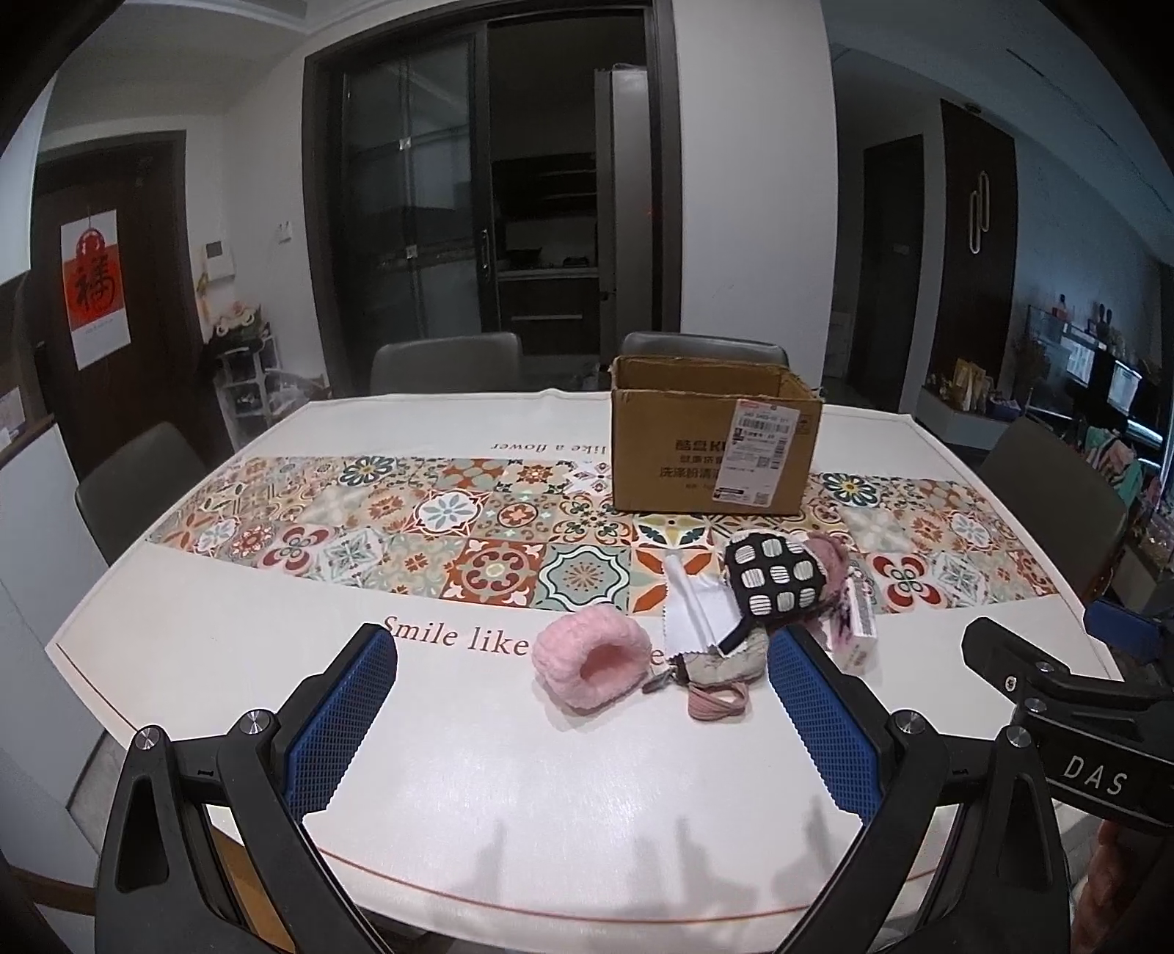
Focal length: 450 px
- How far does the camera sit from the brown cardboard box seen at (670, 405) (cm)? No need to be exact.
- It's 45cm away.
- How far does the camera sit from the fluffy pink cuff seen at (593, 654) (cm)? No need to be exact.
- It's 31cm away.
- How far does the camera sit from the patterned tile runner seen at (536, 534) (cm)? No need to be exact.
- It's 51cm away.
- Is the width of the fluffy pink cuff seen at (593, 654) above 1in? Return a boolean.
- True
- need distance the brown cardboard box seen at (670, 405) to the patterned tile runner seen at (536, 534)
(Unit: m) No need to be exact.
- They're about 0.20m apart.
